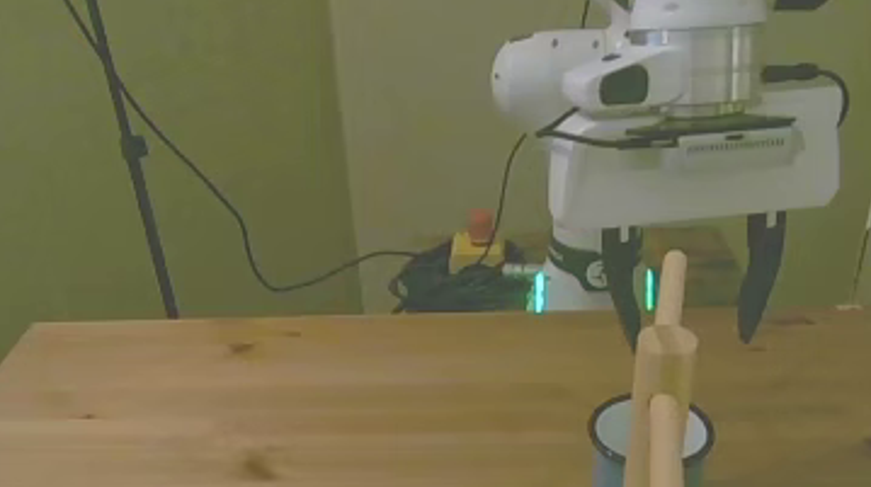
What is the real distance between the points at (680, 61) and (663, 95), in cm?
2.2
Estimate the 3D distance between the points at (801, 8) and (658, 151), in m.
0.165
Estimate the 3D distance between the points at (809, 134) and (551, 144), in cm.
16.9
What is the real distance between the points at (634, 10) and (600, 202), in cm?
12.0
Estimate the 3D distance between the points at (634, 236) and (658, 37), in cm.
12.9
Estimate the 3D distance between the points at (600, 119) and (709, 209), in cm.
10.1
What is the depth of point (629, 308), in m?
0.666
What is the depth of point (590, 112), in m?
0.595
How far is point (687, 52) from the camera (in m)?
0.579
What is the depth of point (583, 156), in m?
0.614
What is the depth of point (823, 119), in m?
0.626
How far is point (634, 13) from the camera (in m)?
0.601
